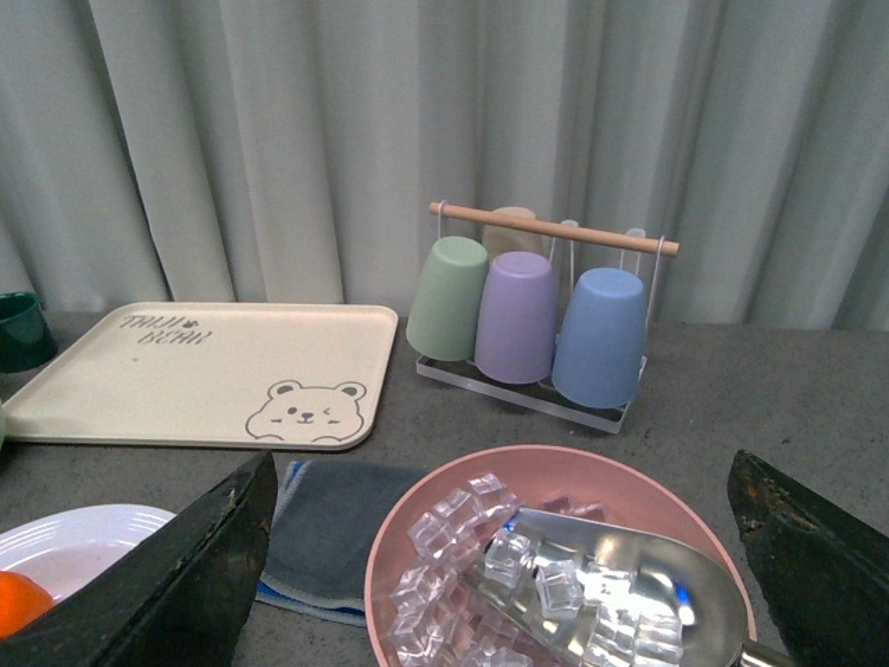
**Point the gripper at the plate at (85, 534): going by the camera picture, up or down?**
down

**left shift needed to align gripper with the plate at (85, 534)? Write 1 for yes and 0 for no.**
1

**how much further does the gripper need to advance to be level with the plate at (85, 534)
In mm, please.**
199

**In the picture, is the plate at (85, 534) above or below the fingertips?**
below

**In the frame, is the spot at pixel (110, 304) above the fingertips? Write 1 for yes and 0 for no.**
1

